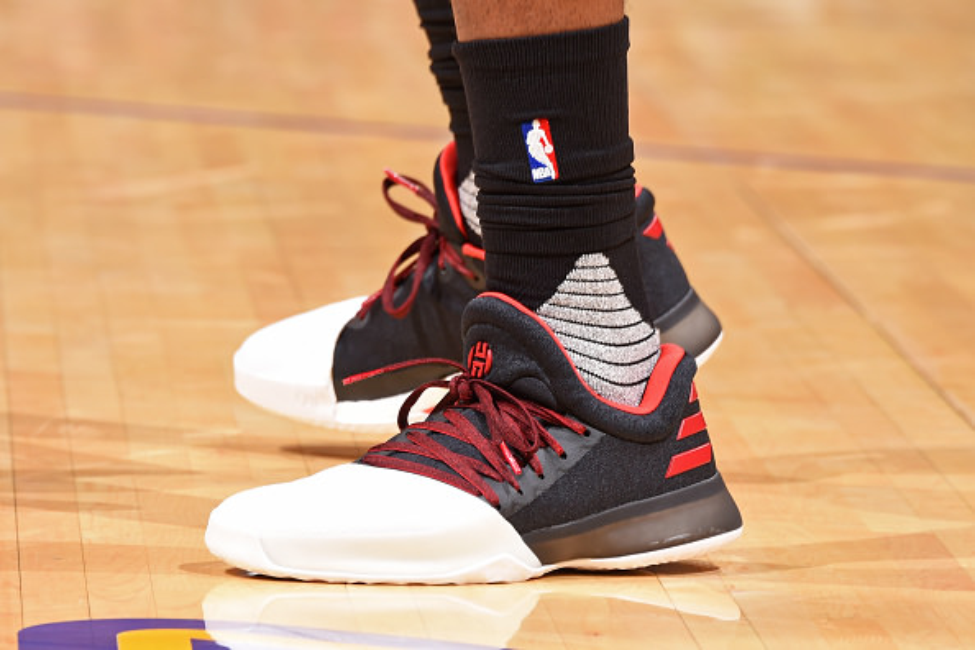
The actual length of the white rubber sole seen at <393, 534> is close to 0.30 m.
The actual length of the basketball shoe seen at <501, 476> is close to 0.30 m.
The distance between the camera and the white rubber sole seen at <393, 534> comes out to 1.48 m.
Side to side, the width of the black basketball sock seen at <562, 194> is about 0.09 m.
